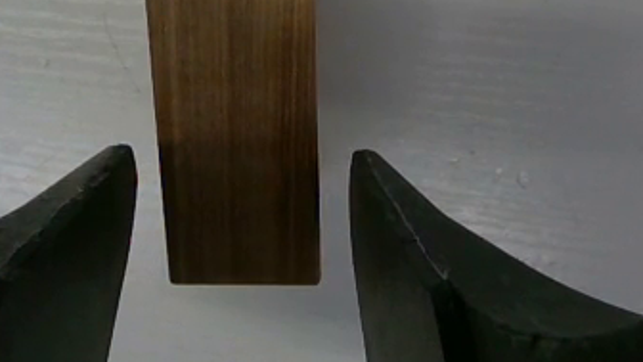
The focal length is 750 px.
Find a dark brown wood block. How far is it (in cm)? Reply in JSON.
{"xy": [236, 123], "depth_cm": 13.9}
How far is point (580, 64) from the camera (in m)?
0.175
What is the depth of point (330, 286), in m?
0.195
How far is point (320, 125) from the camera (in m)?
0.184
